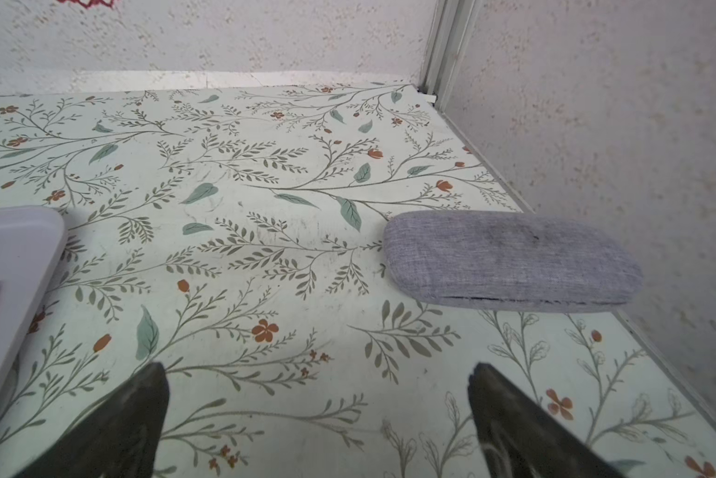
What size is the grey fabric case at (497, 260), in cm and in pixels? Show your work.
Real size ≈ 15.7 cm
Edges: (384, 255), (639, 267)
Size in pixels = sqrt((639 - 384)^2 + (267 - 255)^2) = 255 px
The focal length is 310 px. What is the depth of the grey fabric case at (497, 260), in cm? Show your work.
Depth = focal length * real size / size in pixels = 310 * 15.7 / 255 = 19.1 cm
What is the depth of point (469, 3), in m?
0.404
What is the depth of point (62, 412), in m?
0.156
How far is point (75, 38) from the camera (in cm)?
39.3
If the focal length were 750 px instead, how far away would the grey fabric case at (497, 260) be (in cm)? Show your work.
Depth = focal length * real size / size in pixels = 750 * 15.7 / 255 = 46.2 cm
